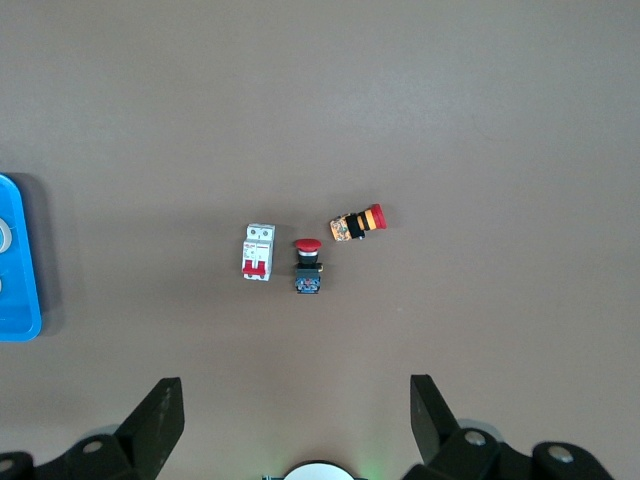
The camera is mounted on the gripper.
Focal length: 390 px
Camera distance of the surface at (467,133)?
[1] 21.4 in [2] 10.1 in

1

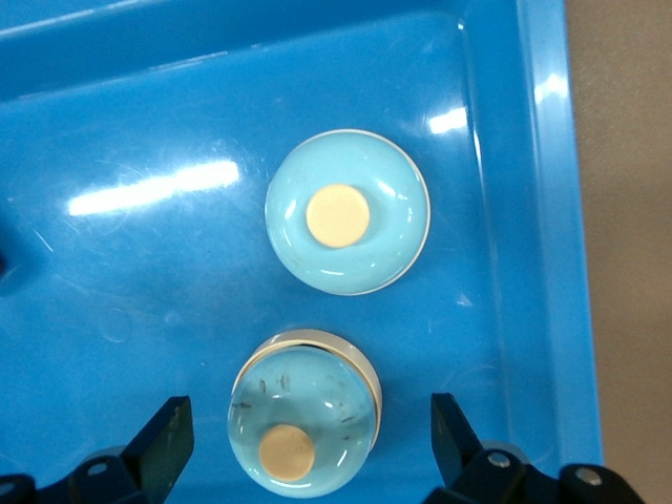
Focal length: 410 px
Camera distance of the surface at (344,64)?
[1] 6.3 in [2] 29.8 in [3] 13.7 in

1

